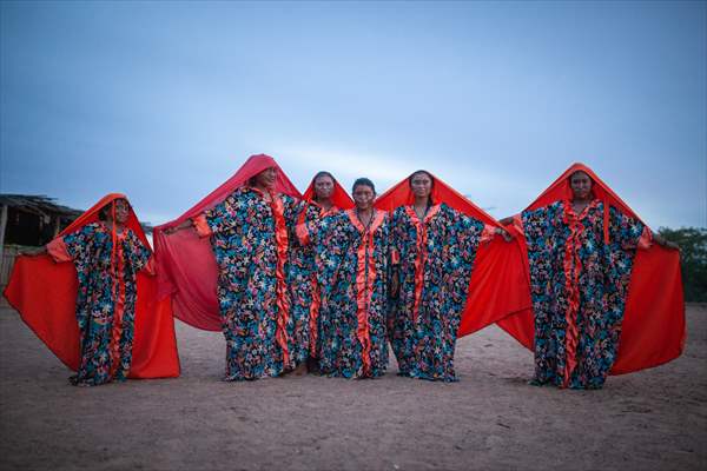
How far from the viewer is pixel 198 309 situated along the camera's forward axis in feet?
18.3

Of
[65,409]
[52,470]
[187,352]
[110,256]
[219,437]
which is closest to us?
[52,470]

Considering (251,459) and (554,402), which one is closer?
(251,459)

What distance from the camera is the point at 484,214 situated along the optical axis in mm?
5797

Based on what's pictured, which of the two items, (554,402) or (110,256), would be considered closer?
(554,402)

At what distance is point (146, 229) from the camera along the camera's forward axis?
1703cm

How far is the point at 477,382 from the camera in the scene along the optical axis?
524 cm

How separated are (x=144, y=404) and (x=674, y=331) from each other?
5.46 metres

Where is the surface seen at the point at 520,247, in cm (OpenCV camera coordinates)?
(204, 15, 555)

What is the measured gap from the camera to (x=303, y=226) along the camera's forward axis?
563 centimetres

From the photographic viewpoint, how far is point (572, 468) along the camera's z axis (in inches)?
107

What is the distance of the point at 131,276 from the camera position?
5211 mm

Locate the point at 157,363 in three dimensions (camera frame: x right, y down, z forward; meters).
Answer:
(-2.29, 1.49, 5.30)

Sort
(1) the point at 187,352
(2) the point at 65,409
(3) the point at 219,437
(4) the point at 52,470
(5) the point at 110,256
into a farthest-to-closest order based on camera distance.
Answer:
(1) the point at 187,352
(5) the point at 110,256
(2) the point at 65,409
(3) the point at 219,437
(4) the point at 52,470

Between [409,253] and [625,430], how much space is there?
2.78 metres

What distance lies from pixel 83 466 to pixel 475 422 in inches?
106

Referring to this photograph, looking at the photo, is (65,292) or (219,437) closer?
(219,437)

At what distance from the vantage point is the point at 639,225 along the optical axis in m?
5.07

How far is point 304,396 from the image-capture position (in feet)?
14.1

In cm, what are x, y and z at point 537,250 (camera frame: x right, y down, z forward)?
(216, 17, 531)

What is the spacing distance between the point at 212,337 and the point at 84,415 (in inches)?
258

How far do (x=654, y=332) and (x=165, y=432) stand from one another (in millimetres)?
5057

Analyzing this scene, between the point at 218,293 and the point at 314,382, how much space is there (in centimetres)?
150
